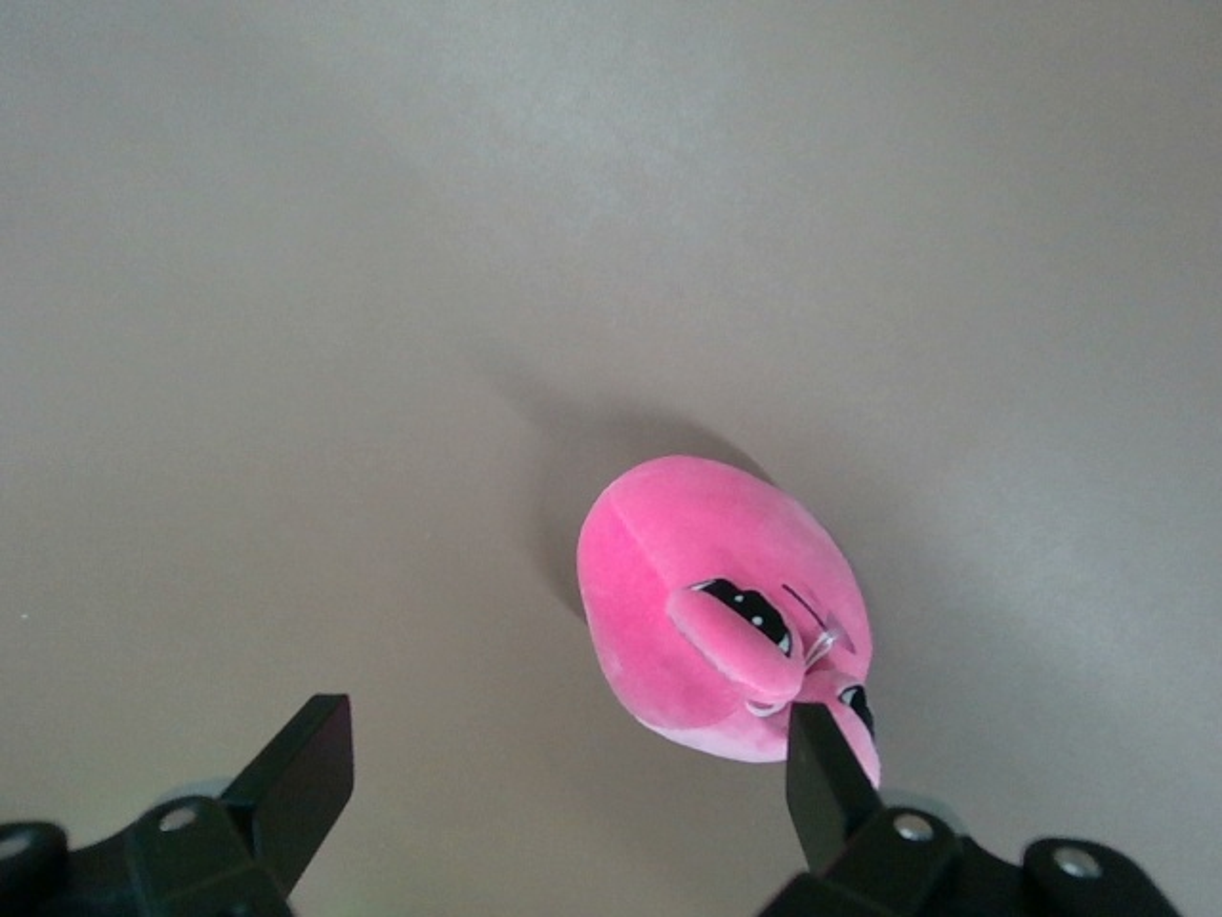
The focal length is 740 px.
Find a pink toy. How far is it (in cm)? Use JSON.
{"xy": [722, 600], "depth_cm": 31.5}
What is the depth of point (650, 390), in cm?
45.7
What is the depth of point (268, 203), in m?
0.462
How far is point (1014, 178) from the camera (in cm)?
40.6
